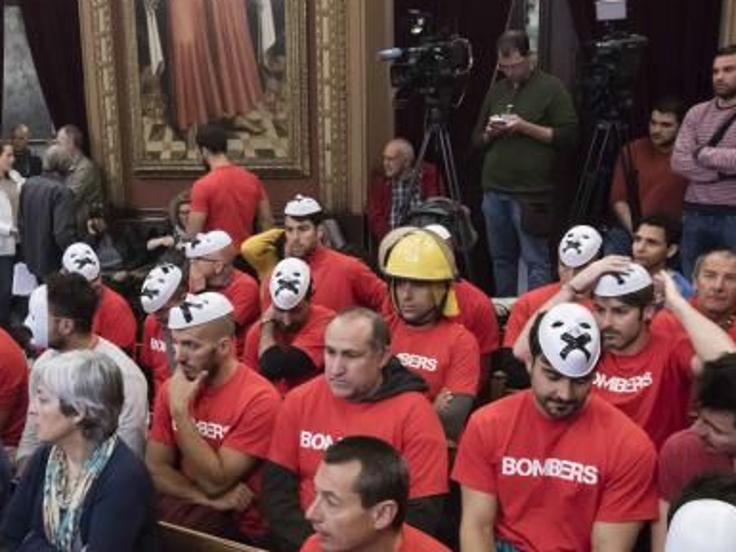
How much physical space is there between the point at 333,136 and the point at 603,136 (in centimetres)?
242

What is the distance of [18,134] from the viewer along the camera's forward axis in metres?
9.50

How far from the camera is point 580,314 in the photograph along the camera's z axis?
3078mm

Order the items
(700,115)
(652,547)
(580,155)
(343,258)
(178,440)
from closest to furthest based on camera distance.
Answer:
(652,547) < (178,440) < (343,258) < (700,115) < (580,155)

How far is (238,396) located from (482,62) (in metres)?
5.30

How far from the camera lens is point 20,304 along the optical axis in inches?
329

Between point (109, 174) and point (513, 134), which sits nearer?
point (513, 134)

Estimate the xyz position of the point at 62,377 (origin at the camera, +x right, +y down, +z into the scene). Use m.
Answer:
(-0.96, 0.32, 2.78)

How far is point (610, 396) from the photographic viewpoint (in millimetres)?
3926

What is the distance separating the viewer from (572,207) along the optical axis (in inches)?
312

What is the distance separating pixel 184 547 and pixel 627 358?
1984 millimetres

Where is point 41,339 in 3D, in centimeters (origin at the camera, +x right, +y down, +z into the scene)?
(-157, 30, 427)

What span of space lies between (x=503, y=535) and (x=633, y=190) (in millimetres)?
4195

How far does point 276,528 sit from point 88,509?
85 centimetres

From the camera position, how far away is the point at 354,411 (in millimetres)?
3333

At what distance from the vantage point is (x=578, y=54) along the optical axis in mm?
8124

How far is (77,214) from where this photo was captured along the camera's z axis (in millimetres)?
8752

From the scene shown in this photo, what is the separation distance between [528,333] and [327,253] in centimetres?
257

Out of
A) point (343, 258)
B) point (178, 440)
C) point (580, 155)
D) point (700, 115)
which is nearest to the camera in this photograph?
point (178, 440)

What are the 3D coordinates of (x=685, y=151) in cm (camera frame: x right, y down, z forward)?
(206, -81, 662)

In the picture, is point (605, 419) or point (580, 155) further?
point (580, 155)

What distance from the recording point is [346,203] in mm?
8407
